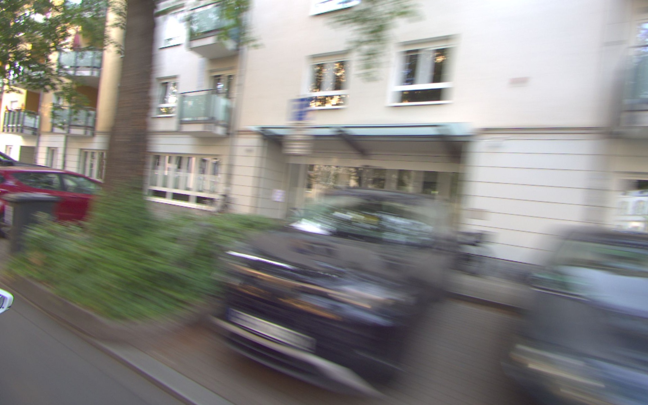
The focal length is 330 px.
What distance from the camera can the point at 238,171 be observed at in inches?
453

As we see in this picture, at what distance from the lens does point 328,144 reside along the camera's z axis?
10.5 meters

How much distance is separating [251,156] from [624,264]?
9734 millimetres

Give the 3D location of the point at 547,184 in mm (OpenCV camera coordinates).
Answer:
(4655, -544, 6976)

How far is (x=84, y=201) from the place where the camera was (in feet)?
26.8

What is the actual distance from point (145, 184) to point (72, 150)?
57.7 ft

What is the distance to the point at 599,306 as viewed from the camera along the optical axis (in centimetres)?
247

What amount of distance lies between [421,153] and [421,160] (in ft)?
0.60

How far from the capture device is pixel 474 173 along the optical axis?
25.3 feet

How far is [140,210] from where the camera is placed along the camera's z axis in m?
4.41

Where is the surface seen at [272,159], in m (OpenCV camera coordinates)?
(-1.81, -1.70, 11.40)

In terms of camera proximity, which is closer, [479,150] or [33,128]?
[479,150]

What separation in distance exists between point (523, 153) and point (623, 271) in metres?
3.74

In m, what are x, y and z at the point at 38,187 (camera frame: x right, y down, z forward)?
(-6.58, -0.53, 7.64)

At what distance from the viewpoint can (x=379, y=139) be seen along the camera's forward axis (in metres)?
8.80

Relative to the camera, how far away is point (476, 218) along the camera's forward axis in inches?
302

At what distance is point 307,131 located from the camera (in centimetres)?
599

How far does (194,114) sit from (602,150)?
441 inches

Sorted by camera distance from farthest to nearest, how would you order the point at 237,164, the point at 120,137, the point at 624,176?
the point at 237,164, the point at 624,176, the point at 120,137

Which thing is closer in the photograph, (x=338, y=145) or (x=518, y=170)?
(x=518, y=170)

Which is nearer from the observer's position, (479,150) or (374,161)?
(479,150)

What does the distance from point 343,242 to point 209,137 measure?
10.5m

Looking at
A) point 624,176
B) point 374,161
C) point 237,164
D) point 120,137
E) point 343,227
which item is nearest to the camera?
point 343,227
